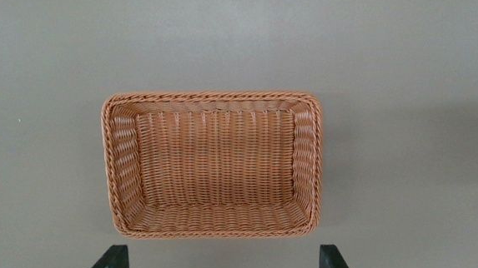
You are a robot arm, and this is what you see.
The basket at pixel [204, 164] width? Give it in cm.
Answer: Around 24.0 cm
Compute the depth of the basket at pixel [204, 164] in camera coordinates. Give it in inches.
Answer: Around 22.5 in
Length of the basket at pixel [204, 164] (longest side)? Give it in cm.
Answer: Around 34.1 cm
